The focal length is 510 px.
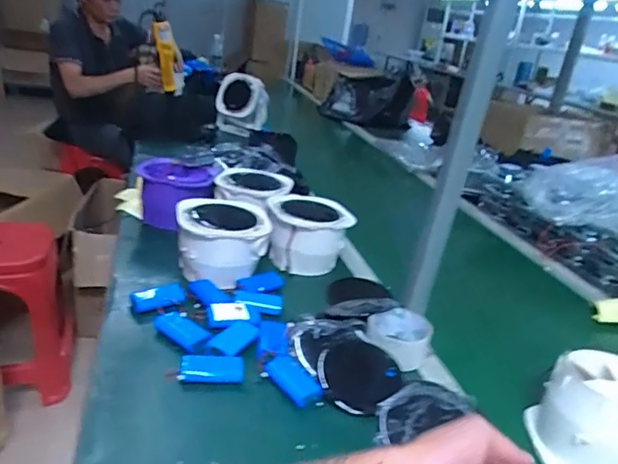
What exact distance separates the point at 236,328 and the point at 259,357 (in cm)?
6.6

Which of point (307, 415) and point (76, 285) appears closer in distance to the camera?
point (307, 415)

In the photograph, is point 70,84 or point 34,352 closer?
point 34,352

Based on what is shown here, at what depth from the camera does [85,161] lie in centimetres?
241.1

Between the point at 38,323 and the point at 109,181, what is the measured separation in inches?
31.87

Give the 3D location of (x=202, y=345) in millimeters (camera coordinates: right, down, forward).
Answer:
(-132, 140, 633)

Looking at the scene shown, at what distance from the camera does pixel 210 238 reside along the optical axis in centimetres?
74.9

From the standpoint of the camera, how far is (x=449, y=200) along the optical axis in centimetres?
68.1

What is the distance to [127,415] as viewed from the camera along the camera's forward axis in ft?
1.76

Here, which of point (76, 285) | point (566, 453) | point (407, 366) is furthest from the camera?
point (76, 285)

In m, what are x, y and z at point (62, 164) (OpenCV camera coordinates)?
(-1.179, -0.322, 2.453)

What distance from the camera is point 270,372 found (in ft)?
1.99

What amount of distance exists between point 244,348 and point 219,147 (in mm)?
737

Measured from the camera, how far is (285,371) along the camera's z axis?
609mm

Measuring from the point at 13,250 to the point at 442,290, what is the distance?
1.23m

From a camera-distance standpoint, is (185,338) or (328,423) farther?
(185,338)

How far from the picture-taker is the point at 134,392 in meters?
0.55

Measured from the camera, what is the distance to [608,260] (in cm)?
104.3

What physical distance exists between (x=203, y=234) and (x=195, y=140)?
1159 mm

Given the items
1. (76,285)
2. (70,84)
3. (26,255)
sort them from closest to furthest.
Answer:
(26,255) → (76,285) → (70,84)

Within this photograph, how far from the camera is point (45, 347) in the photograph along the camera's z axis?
1447 mm

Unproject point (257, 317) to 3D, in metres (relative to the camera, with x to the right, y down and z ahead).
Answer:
(-0.072, 0.119, 0.714)

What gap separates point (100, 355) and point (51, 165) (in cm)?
215.6
